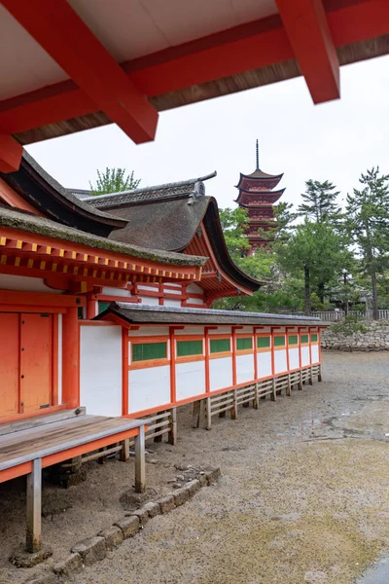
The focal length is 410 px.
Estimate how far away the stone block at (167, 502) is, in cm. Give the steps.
Opposite edges: (159, 507), (174, 500)
Physical size ≈ 20.3 cm
Size in pixels = sqrt((174 - 159)^2 + (507 - 500)^2) = 17 px
Depth = focal length * physical size / size in pixels = 410 * 20.3 / 17 = 489.6 cm
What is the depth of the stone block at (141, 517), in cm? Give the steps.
Opposite edges: (135, 510), (146, 523)
Physical size ≈ 19.4 cm
Size in pixels = sqrt((146 - 135)^2 + (523 - 510)^2) = 17 px
Depth = focal length * physical size / size in pixels = 410 * 19.4 / 17 = 467.9 cm
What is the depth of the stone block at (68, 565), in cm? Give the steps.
Opposite edges: (54, 573), (80, 556)
Physical size ≈ 28.2 cm
Size in pixels = sqrt((80 - 54)^2 + (573 - 556)^2) = 31 px
Depth = focal length * physical size / size in pixels = 410 * 28.2 / 31 = 373.0 cm
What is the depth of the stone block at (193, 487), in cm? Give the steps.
Opposite edges: (185, 490), (200, 482)
Physical size ≈ 23.5 cm
Size in pixels = sqrt((200 - 185)^2 + (490 - 482)^2) = 17 px
Depth = focal length * physical size / size in pixels = 410 * 23.5 / 17 = 566.8 cm
